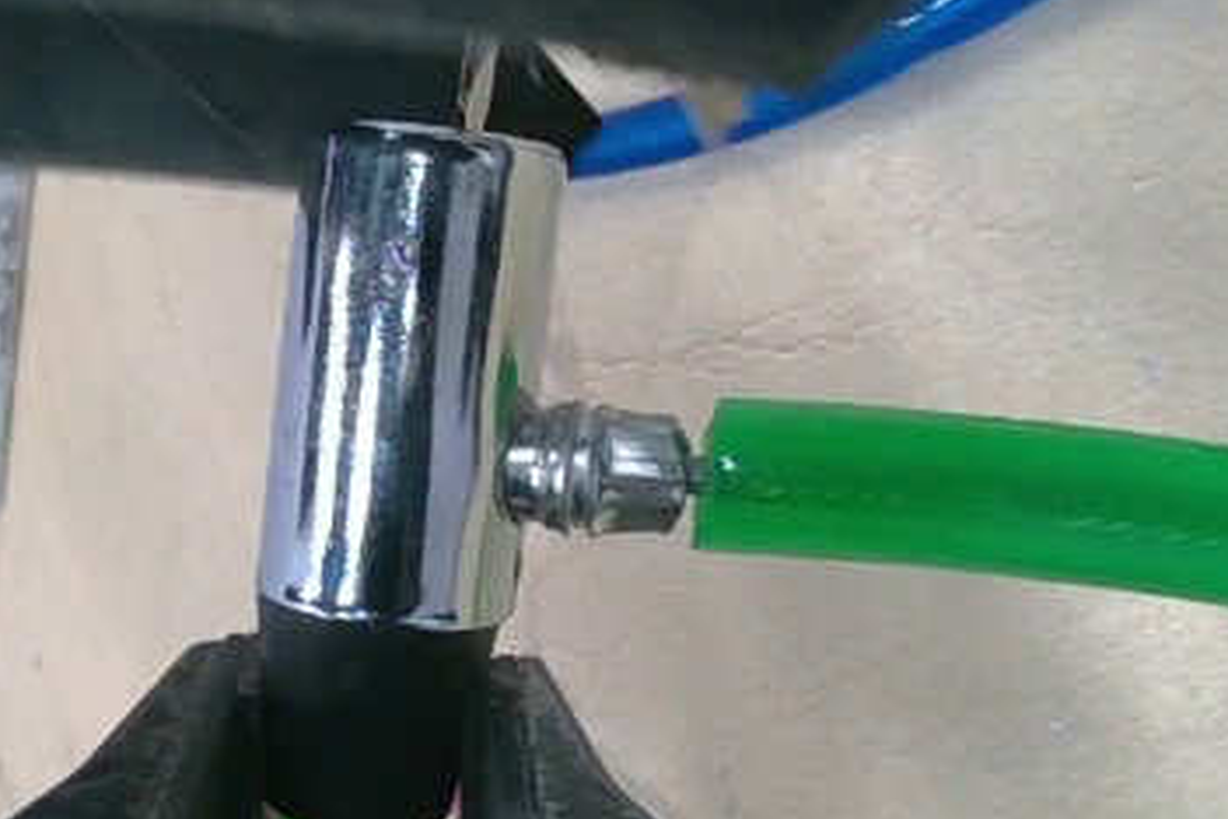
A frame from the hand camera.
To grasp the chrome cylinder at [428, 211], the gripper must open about 2.0cm.
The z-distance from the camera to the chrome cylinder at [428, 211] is 11.4cm.
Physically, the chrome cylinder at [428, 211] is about 3.8cm in length.
